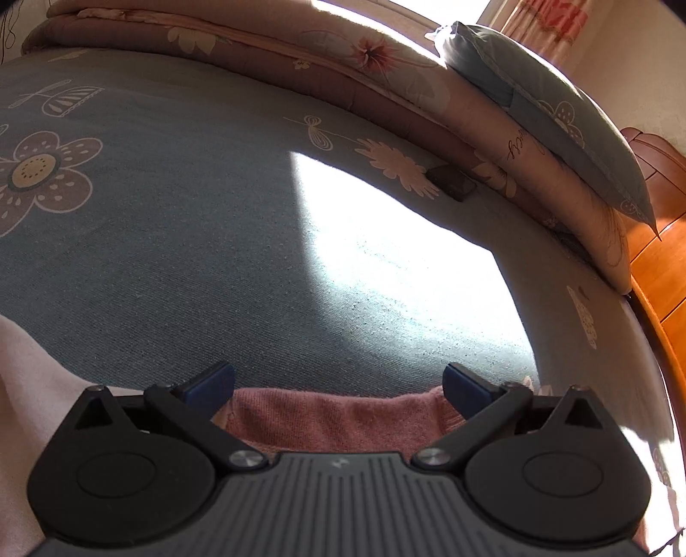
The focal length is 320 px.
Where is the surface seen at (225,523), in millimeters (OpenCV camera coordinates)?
(-20, 40, 41)

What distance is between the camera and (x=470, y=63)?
1.472ft

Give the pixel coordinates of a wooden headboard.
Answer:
(660, 266)

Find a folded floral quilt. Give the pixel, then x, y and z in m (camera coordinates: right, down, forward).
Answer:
(343, 56), at (0.007, -0.434, 0.481)

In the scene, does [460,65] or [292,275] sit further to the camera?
[460,65]

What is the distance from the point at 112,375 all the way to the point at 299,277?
0.14 m

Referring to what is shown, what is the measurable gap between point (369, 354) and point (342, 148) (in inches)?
12.44

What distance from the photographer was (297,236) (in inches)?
10.07

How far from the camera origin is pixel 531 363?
0.912ft

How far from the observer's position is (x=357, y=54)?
0.47 m

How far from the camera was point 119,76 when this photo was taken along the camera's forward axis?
344mm

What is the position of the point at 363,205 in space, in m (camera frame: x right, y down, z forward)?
(0.025, -0.088, 0.330)

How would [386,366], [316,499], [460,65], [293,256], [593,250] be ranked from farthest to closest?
[593,250]
[460,65]
[293,256]
[386,366]
[316,499]

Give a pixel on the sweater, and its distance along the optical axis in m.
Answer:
(335, 418), 0.164 m

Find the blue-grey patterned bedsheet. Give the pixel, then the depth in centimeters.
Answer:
[172,257], 19.2 centimeters

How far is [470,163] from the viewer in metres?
0.60

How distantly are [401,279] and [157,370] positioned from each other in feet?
0.68

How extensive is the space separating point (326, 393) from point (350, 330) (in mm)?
52

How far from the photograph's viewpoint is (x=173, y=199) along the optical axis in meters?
0.23

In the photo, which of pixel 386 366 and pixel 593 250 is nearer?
pixel 386 366

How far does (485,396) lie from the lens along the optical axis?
0.10 m
